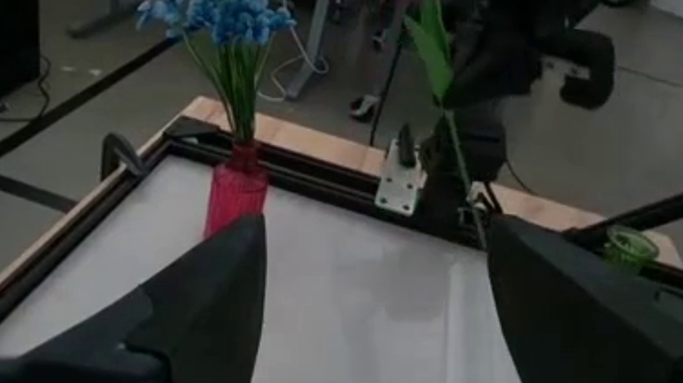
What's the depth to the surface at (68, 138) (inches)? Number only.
88.8
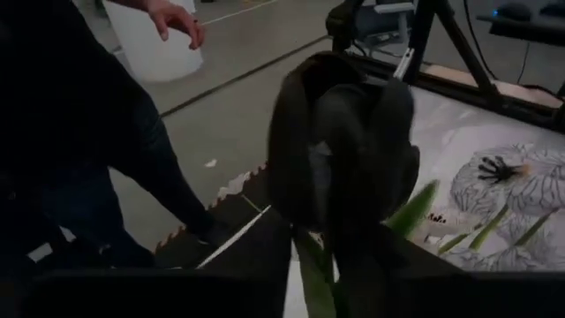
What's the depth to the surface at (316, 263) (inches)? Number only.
3.9
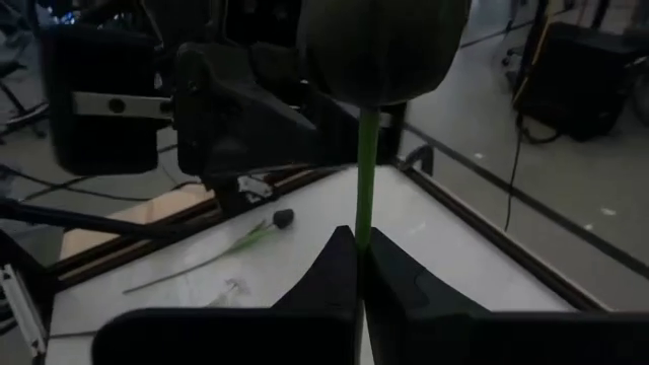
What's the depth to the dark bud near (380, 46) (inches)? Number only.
2.6
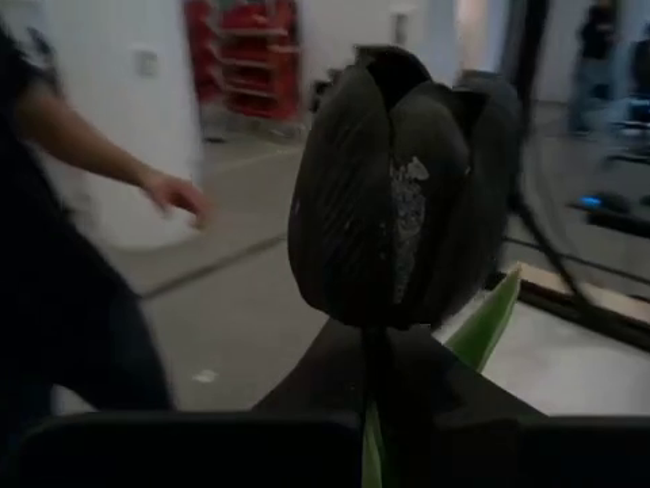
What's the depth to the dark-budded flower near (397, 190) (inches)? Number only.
3.2
